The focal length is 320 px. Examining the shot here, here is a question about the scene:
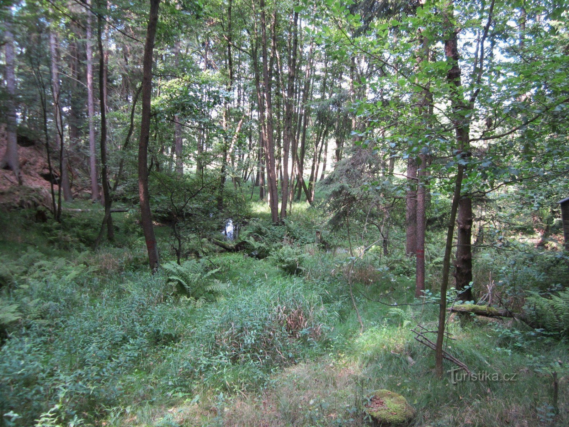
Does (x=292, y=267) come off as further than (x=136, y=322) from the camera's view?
Yes

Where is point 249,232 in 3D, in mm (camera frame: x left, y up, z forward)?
(1406, -757, 12883)

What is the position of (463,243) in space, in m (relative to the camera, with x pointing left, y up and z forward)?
(-3.22, -0.53, 5.70)

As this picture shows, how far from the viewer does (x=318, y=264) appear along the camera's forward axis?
855cm

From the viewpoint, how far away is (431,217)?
478 inches

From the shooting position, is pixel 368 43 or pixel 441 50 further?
pixel 441 50

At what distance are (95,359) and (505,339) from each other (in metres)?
5.53

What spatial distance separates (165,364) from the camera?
4199 millimetres

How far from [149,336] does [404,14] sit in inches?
328

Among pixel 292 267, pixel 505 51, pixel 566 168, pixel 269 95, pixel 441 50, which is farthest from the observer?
pixel 269 95

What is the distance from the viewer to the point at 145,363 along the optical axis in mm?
4258

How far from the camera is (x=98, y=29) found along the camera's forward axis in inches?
338

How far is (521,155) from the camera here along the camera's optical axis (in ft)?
10.7

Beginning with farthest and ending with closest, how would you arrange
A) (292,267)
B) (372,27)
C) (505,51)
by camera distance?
(292,267), (505,51), (372,27)

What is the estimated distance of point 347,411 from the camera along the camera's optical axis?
3.17 meters

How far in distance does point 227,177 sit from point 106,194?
408 cm

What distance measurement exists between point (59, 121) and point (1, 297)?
9212 millimetres

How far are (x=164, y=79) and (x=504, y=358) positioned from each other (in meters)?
11.7

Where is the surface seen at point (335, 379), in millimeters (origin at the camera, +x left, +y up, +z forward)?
(-619, -1993, 3826)

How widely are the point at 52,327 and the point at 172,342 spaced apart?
1825 mm

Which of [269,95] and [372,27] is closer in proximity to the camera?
[372,27]

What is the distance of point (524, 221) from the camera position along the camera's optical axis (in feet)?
29.3

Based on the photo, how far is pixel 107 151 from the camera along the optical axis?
13.5 metres
